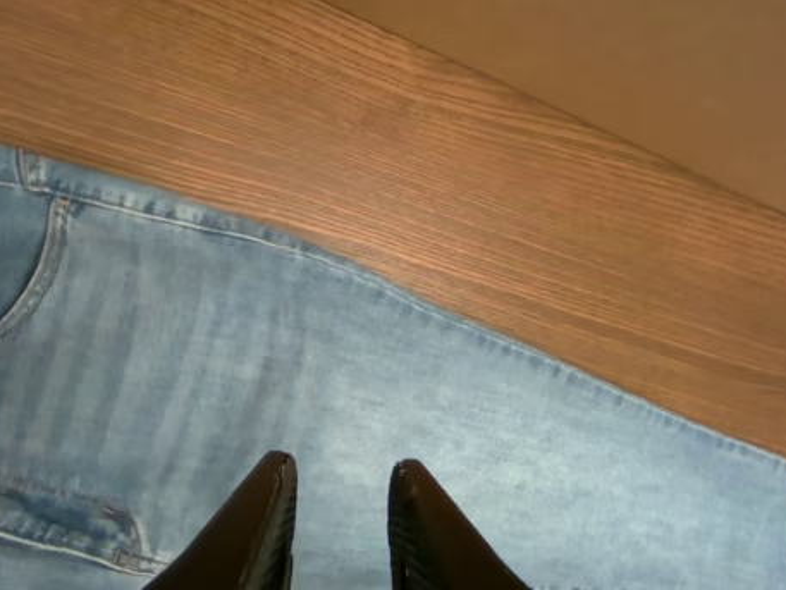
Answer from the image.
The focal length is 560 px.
Prompt: Sideways adjustment for the jeans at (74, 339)? Report lengths in m.
Response: left: 0.162 m

Prompt: Tell me whether the jaws would still fall short of the jeans once pushed 0.1 m along their axis. True or false?
Response: true

